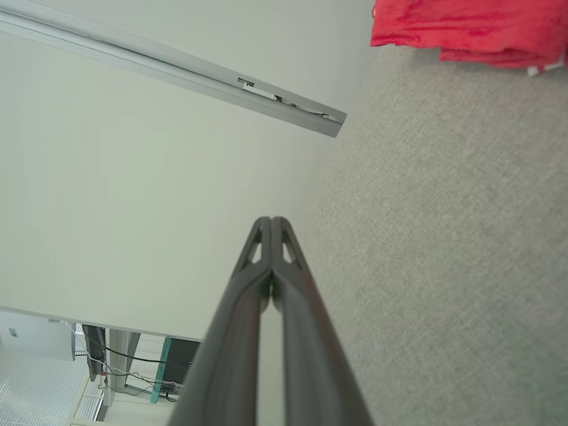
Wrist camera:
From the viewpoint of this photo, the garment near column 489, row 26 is 143 mm away.
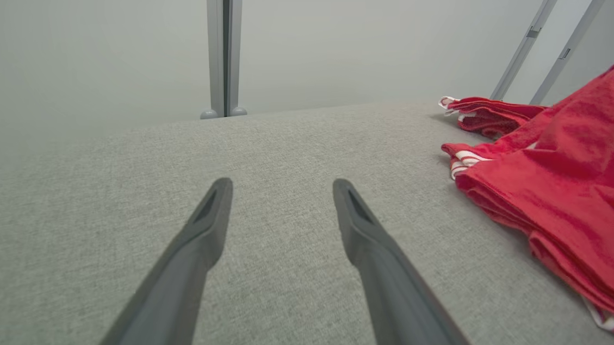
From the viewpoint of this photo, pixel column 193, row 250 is 69 mm away.
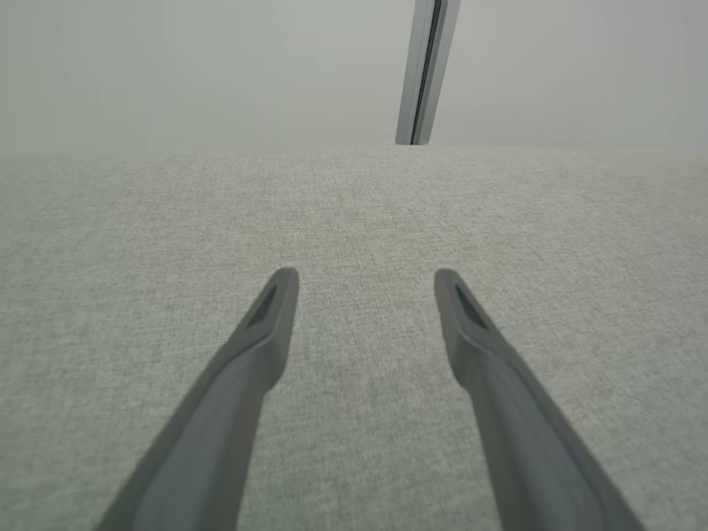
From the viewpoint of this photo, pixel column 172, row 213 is 204 mm away.
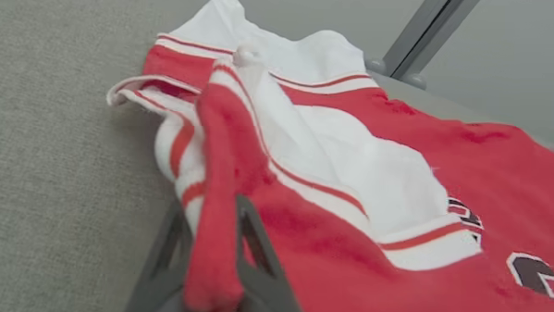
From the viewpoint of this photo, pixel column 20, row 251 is 159 mm away.
